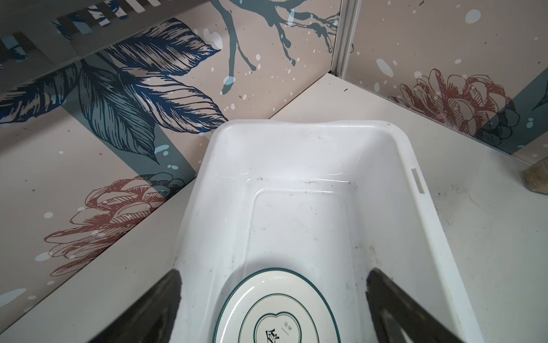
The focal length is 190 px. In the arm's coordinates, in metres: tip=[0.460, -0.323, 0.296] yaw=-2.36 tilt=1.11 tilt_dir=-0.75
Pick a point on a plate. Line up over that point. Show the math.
Plate: pixel (274, 309)
Spot straight below the gripper: (286, 307)
Offset right in the image: about -0.018 m
Offset up in the image: about -0.001 m
Image right, in the arm's axes = (cos(yaw), sin(yaw)) = (cos(-2.36), sin(-2.36)) = (-0.710, -0.704)
Image up, in the arm's axes = (-sin(yaw), cos(yaw)) = (0.704, -0.710)
Move = offset right * image right + offset up * image up = -0.018 * (-0.710, -0.704) + (-0.001) * (0.704, -0.710) = (0.012, 0.013) m
Goal = tip + move = (0.460, -0.323) + (0.012, 0.013) = (0.472, -0.310) m
Distance to move = sqrt(0.012^2 + 0.013^2) = 0.018 m
Lined up before moving (within 0.02 m)? 0.018 < 0.02, so yes
